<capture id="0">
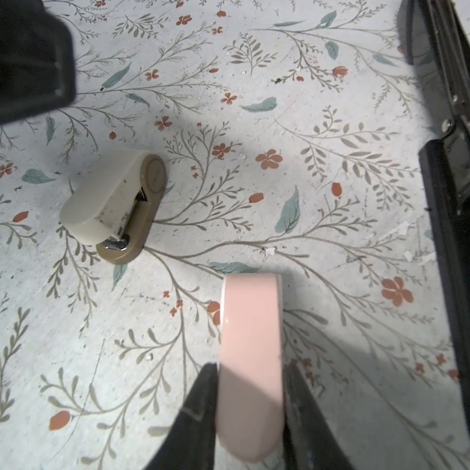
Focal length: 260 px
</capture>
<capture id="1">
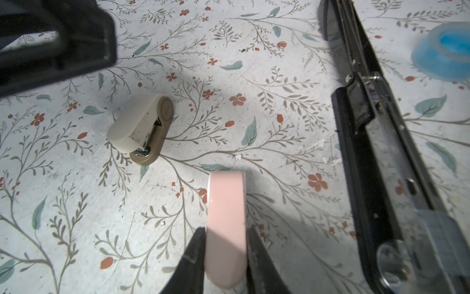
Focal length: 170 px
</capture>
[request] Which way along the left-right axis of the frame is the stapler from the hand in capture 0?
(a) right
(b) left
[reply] b
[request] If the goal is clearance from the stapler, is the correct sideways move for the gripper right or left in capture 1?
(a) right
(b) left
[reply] a
